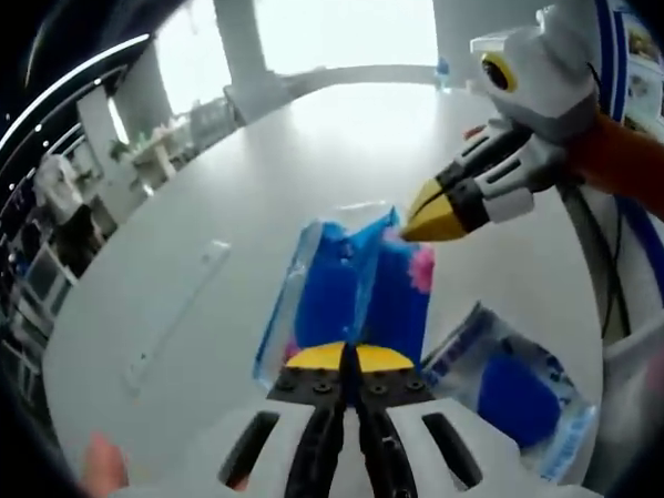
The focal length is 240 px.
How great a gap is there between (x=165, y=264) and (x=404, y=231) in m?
0.426

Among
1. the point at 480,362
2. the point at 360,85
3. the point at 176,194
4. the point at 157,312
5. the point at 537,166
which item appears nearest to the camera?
the point at 537,166

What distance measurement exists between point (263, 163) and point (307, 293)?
525 mm

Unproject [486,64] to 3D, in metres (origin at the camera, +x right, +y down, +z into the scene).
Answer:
(0.097, -0.119, 0.091)

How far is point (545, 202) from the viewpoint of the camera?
30.3cm

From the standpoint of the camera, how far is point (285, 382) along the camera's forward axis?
75mm

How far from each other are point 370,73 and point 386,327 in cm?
217.3

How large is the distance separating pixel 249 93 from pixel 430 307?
135.8cm

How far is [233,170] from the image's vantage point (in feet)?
1.955

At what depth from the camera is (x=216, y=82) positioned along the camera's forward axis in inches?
91.30

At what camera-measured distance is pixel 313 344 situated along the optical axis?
0.132 m

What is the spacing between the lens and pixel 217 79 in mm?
2279

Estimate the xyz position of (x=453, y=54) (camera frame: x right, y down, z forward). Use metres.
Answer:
(0.920, -1.519, 1.174)

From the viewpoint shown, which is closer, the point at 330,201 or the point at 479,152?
the point at 479,152

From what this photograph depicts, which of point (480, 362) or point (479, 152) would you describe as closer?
point (479, 152)

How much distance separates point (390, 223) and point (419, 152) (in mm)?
408

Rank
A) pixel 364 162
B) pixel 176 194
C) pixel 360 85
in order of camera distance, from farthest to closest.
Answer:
pixel 360 85
pixel 176 194
pixel 364 162

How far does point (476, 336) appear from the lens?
0.178 metres

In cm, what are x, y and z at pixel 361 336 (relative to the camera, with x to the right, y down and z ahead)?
(1.6, 4.9, 12.4)

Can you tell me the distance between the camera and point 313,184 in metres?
0.448

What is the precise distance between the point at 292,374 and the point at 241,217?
38.6 cm

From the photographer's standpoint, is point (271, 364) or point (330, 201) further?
point (330, 201)

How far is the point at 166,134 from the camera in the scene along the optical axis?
7.128 feet
